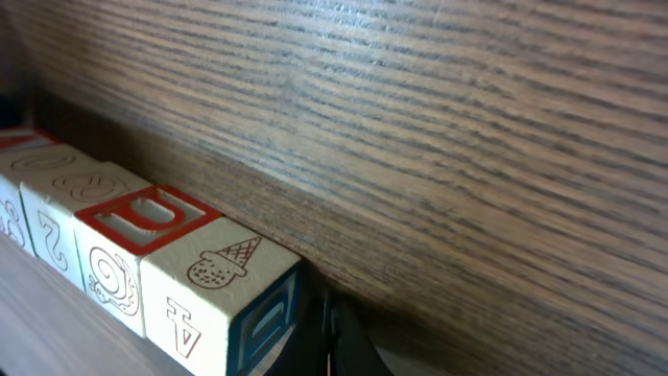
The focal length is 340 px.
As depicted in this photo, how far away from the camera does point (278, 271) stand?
88mm

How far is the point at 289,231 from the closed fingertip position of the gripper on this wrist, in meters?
0.025

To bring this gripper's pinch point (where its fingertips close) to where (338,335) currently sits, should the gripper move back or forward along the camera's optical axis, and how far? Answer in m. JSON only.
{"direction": "back", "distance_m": 0.025}

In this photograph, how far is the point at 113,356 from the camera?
0.658 ft

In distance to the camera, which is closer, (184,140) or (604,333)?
(604,333)

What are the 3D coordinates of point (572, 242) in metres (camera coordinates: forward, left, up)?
(0.062, -0.044, -0.010)

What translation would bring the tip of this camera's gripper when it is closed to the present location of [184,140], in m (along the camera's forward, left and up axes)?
(0.010, 0.045, 0.049)

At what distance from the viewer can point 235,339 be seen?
7.7 centimetres

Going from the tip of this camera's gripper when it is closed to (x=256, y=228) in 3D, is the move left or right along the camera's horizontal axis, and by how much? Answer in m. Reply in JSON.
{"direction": "left", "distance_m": 0.022}

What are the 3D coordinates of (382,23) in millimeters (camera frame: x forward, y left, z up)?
(66, -10, 32)

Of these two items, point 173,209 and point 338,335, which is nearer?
point 338,335

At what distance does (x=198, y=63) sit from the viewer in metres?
0.092

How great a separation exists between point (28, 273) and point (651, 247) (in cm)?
31.6

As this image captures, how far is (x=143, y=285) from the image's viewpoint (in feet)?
0.280

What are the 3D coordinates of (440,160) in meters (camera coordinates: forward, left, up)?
(0.068, -0.022, 0.005)

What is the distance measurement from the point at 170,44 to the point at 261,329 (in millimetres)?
82

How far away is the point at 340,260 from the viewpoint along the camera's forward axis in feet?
0.293

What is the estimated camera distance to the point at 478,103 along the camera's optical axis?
62mm

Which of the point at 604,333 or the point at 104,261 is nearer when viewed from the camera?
the point at 604,333

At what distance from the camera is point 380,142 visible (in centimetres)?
7.4

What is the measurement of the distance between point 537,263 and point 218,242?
77 millimetres

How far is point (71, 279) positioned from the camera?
106mm

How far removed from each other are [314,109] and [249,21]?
0.086 ft

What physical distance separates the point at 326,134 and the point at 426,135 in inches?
0.91

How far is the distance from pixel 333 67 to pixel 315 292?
0.062 m
